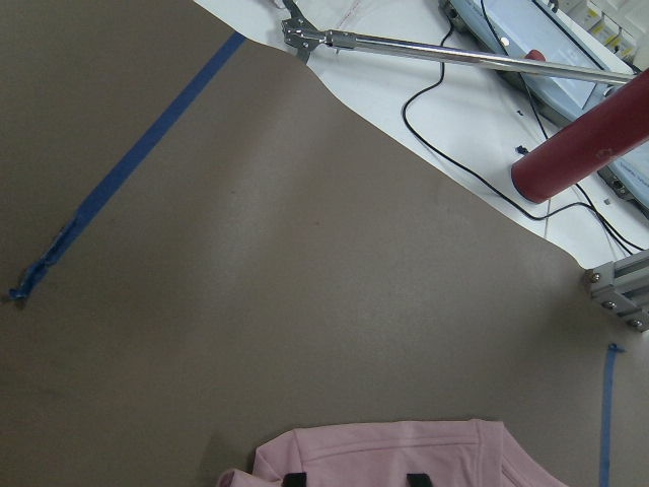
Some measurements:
Could you work out the distance between the spot at pixel [12, 75] and the spot at pixel [139, 64]?
[1] 3.0 inches
[2] 4.6 inches
[3] 7.1 inches
Answer:
[1] 3.0 inches
Does the gap between the lens and the spot at pixel [19, 76] exceed 20 inches?
[1] Yes
[2] No
Answer:
[2] No
Estimate the distance between the camera and the spot at pixel [12, 75].
[1] 20.3 inches
[2] 6.0 inches
[3] 11.0 inches
Answer:
[3] 11.0 inches
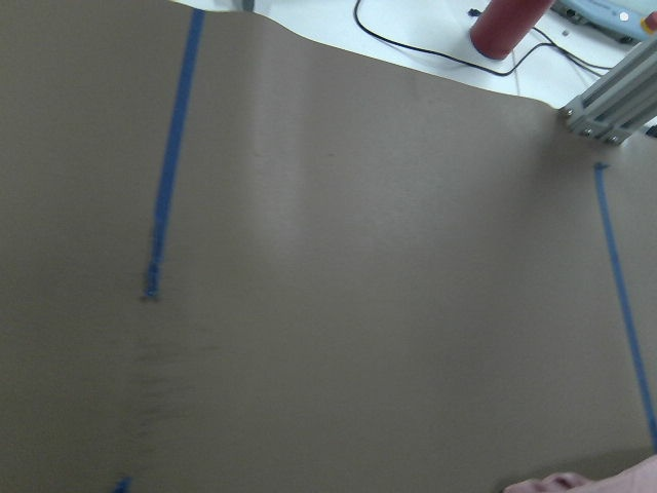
Could you work out the distance between the spot at pixel [448, 41] and the spot at pixel [82, 135]?
[1] 27.8 inches
[2] 19.3 inches
Answer:
[2] 19.3 inches
Does the gap between the lens and the spot at pixel [448, 41] exceed 18 inches?
[1] No
[2] Yes
Answer:
[2] Yes
Estimate the distance between the camera and the spot at pixel [450, 33].
[1] 12.6 inches
[2] 6.2 inches
[3] 25.4 inches
[4] 3.1 inches
Answer:
[3] 25.4 inches
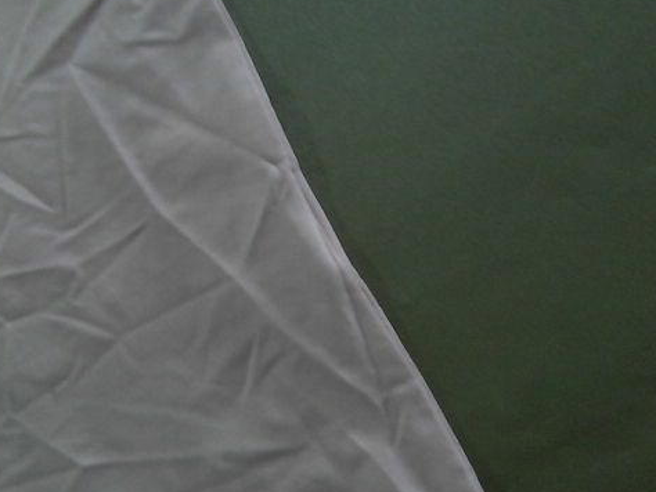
Could you work out the distance between the spot at pixel [493, 448] and the spot at pixel [143, 224]?
[1] 2.2 inches
[2] 4.7 inches
[3] 0.5 inches
[4] 1.0 inches
Answer:
[2] 4.7 inches
Does the gap between the lens and the spot at pixel [462, 452] exceed 5 inches?
[1] No
[2] Yes
Answer:
[2] Yes
Estimate the distance between the camera and the spot at pixel [552, 131].
[1] 7.0 inches
[2] 15.3 inches
Answer:
[1] 7.0 inches
